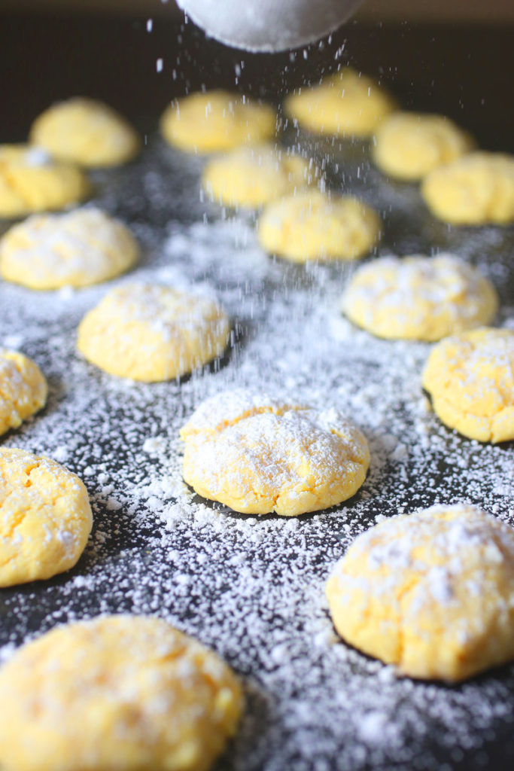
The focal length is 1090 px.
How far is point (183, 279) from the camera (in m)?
0.398
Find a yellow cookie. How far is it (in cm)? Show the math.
Position in the image: (271, 454)
Edges: (185, 443), (366, 467)
Span in pixels = sqrt((366 - 185)^2 + (467 - 443)^2) = 183 px
Real span: about 5.1 cm
Distance = focal length * real span / span in pixels = 1090 * 5.1 / 183 = 30.4 cm
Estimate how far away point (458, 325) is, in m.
0.369
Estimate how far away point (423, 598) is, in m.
0.258
